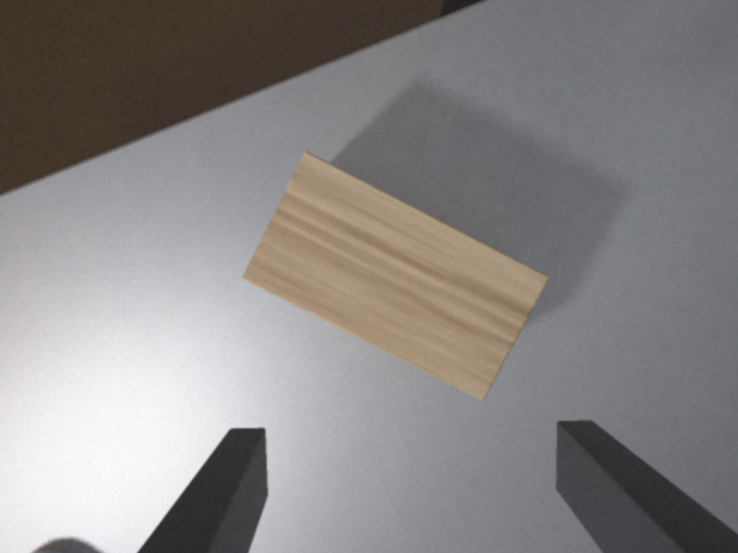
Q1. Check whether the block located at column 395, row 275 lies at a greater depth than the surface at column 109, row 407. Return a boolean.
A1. false

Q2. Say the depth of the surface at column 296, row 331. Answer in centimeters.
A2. About 30.2cm.

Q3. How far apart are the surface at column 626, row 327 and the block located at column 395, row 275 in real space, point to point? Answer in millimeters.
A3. approx 155mm

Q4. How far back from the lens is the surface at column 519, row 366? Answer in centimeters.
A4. Close to 30.3cm.

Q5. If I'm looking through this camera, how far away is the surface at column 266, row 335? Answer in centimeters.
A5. It's 30.2cm away.

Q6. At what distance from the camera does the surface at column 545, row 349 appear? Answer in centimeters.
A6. About 30.3cm.

